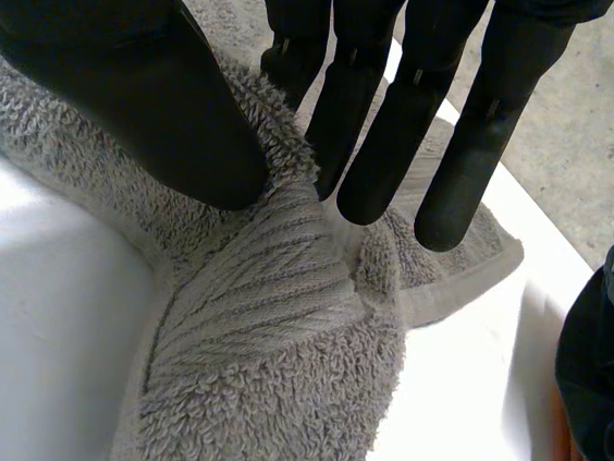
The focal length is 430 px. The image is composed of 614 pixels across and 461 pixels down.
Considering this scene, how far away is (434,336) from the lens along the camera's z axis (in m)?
0.22

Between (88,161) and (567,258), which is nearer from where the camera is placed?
(88,161)

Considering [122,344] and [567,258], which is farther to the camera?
[567,258]

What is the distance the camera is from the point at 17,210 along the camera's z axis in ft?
0.39

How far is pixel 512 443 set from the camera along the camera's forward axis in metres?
0.21

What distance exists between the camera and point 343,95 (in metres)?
0.13

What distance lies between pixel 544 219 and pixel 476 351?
40.0cm

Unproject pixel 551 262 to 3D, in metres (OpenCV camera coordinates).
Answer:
(0.254, 0.033, 0.444)

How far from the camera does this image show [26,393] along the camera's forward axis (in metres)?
0.10

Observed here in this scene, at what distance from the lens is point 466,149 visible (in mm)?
117

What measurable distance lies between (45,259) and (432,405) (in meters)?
0.16

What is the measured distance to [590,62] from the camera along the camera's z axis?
51.4 centimetres

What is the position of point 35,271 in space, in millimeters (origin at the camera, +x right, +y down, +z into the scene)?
(-71, 11, 111)

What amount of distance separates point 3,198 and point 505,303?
0.29 m

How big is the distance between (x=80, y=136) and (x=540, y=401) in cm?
26.8

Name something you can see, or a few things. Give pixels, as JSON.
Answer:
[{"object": "grey towel", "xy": [255, 339]}]

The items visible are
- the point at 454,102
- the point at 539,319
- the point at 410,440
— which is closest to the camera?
the point at 410,440

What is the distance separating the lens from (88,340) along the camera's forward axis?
10.9 cm
